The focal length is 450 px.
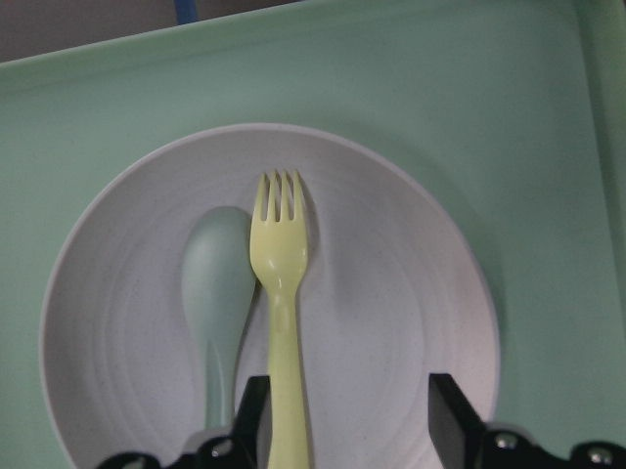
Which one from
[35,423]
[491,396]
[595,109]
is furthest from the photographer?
[35,423]

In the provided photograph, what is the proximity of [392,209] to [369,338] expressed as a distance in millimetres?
62

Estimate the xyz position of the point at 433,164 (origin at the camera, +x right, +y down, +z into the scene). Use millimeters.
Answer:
(56, -33, 212)

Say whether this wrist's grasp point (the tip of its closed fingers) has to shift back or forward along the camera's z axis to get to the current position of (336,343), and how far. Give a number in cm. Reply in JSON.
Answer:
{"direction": "forward", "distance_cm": 5.3}

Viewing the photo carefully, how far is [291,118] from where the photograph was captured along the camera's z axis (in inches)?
8.54

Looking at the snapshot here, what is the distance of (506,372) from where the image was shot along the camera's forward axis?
0.209 meters

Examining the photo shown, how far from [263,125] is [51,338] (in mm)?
133

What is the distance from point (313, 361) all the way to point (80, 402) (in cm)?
10.9

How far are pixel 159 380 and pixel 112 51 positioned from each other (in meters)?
0.162

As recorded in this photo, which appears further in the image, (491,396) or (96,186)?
(96,186)

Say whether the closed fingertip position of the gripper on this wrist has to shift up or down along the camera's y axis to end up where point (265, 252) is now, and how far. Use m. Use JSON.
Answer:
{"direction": "up", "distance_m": 0.050}

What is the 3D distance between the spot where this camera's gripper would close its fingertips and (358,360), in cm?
5.3

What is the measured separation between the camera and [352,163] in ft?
0.630

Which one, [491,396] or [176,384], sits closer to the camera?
[491,396]

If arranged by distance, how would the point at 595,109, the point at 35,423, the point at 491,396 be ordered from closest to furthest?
the point at 491,396 → the point at 595,109 → the point at 35,423

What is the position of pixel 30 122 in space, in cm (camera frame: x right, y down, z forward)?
(-14.2, -5.7, 22.6)

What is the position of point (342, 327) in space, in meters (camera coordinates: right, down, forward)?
(0.013, 0.043, 0.213)

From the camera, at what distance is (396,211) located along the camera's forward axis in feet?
0.651

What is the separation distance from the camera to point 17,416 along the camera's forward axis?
23.1 cm

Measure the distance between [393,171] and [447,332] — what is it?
77mm

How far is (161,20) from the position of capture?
0.728 feet

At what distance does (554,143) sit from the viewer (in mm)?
207

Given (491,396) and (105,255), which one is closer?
(491,396)

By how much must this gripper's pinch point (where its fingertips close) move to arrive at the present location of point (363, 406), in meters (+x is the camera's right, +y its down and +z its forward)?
(0.011, 0.023, 0.053)

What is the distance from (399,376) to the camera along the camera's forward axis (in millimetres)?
211

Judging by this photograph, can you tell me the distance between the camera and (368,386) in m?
0.213

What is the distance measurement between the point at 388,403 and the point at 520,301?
0.077m
